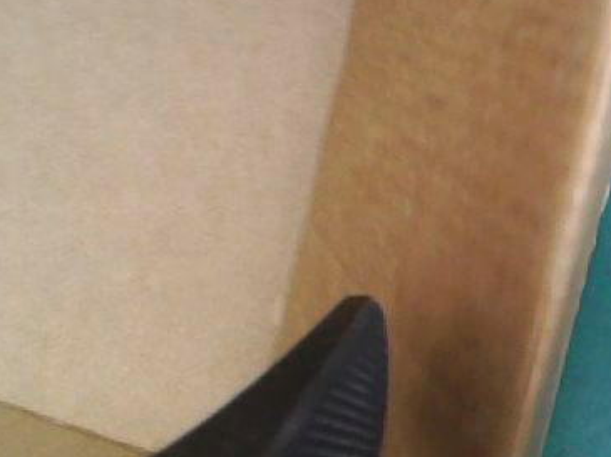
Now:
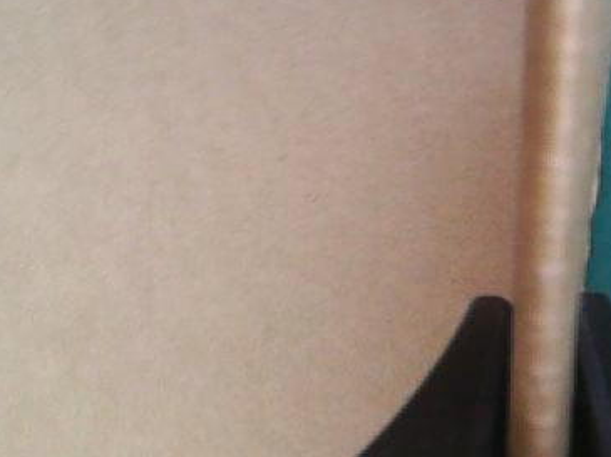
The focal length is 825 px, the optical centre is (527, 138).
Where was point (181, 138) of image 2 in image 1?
[214, 108]
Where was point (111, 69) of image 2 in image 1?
[160, 48]
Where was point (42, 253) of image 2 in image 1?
[77, 205]
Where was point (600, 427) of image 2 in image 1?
on the gripper
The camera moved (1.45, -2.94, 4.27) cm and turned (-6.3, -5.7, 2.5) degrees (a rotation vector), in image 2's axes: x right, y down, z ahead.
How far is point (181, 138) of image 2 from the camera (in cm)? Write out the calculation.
Match in image 1: (214, 108)
Lens distortion: small
Corrected for the turn = (214, 108) rotated by (6.3, 5.7, -2.5) degrees = (300, 31)
Disparity in x = 300 - 181 = 119 px
Pixels from centre = 300 - 527 = -227 px
Depth = (focal length * move right - pixels from centre * move ahead) / disparity = (825 * 1.45 - (-227) * 4.27) / 119 = (1196.25 - (-969.29)) / 119 = 2165.54 / 119 = 18.2 cm
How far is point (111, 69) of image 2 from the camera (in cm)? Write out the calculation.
Match in image 1: (160, 48)
Lens distortion: small
Corrected for the turn = (160, 48) rotated by (6.3, 5.7, -2.5) degrees = (244, -26)
Disparity in x = 244 - 111 = 133 px
Pixels from centre = 244 - 527 = -283 px
Depth = (focal length * move right - pixels from centre * move ahead) / disparity = (825 * 1.45 - (-283) * 4.27) / 133 = (1196.25 - (-1208.41)) / 133 = 2404.66 / 133 = 18.1 cm
